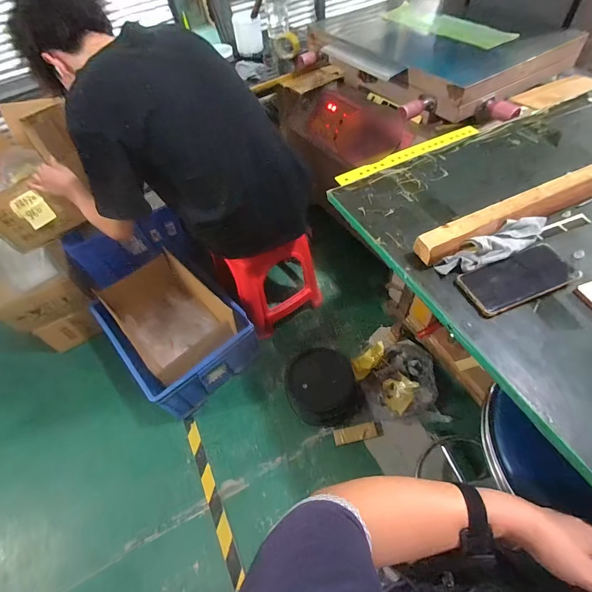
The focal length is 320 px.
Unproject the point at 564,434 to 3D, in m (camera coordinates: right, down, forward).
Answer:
(0.304, 0.157, 0.373)

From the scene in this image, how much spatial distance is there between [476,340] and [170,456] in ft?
3.466

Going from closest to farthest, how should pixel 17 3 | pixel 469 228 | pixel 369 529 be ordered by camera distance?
pixel 369 529
pixel 469 228
pixel 17 3

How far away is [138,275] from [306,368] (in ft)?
2.635

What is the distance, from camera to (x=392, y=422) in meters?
1.048

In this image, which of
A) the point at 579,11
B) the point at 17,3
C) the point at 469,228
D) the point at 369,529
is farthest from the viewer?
the point at 579,11

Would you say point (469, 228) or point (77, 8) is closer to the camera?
point (469, 228)

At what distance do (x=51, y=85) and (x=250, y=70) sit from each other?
0.679m

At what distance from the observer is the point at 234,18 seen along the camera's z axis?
1.264 meters

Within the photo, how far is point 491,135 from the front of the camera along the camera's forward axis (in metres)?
0.708

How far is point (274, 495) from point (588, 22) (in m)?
1.673

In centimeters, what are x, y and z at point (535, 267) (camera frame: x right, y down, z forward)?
(36.0, -4.3, 49.1)

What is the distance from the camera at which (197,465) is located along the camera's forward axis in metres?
1.068

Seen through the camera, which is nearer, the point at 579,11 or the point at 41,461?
the point at 579,11

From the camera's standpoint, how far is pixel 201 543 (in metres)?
0.943

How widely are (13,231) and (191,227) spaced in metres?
0.590

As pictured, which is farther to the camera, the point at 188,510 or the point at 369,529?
the point at 188,510

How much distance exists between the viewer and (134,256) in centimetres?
130.0

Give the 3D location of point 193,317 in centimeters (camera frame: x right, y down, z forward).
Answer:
(-41.6, 8.7, 130.7)

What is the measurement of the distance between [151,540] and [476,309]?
43.41 inches

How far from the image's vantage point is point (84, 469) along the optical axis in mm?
1132

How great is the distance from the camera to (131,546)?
3.153 ft

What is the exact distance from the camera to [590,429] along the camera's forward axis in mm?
371
